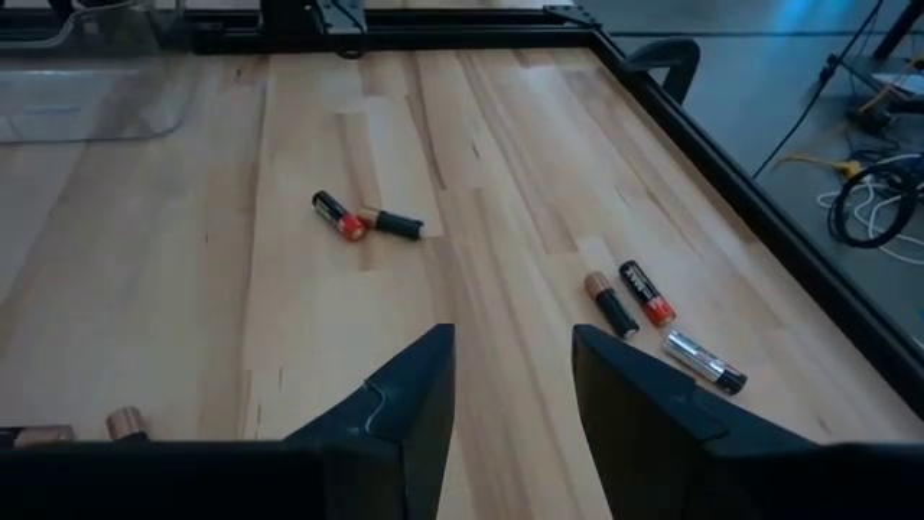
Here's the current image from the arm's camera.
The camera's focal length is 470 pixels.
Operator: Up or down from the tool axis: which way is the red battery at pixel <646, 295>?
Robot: down
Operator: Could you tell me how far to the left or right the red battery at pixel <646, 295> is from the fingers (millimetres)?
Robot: 108 right
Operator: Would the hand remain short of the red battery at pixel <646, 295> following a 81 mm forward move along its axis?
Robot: yes
